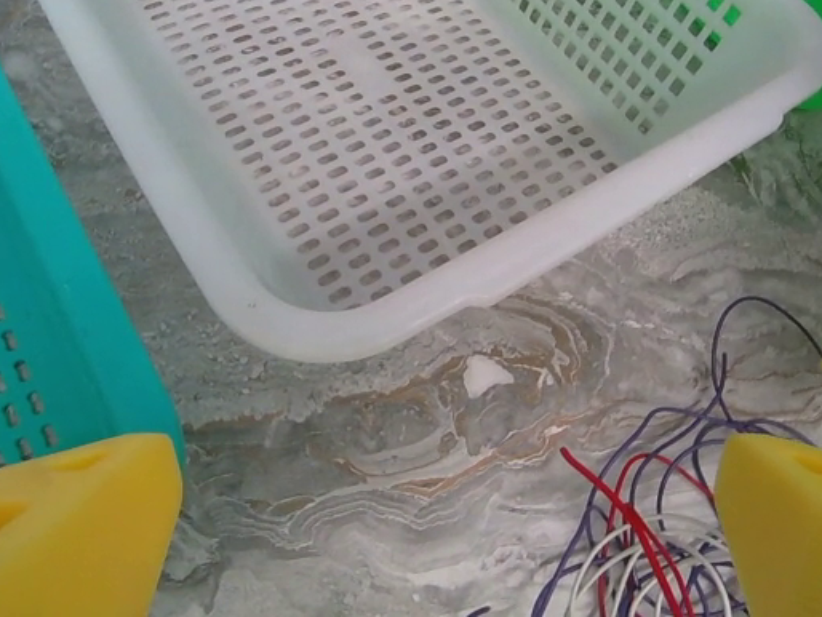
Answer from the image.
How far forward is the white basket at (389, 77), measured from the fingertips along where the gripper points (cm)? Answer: 28 cm more.
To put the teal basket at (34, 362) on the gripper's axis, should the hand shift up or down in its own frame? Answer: It's down.
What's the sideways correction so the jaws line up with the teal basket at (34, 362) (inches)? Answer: Estimate: 6 in left.
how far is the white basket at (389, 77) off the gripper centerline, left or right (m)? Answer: 0.03 m left, more or less.
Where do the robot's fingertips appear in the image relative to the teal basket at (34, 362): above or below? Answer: The robot's fingertips appear below the teal basket at (34, 362) in the image.
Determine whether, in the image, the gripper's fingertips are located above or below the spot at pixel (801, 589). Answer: The gripper's fingertips appear above the spot at pixel (801, 589) in the image.
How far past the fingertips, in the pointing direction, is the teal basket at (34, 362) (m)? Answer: 0.13 m from the fingertips.
